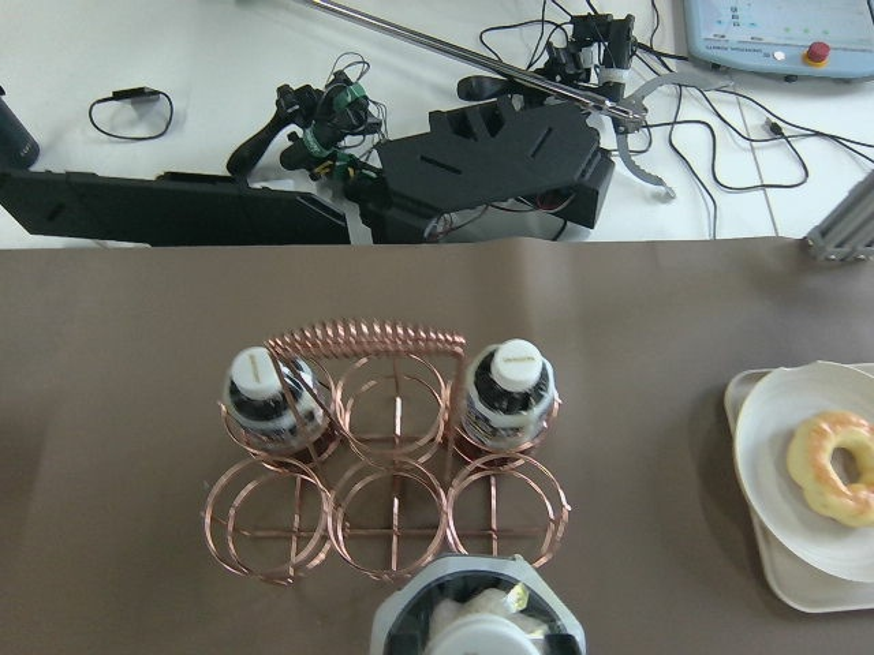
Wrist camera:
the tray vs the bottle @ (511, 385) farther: the tray
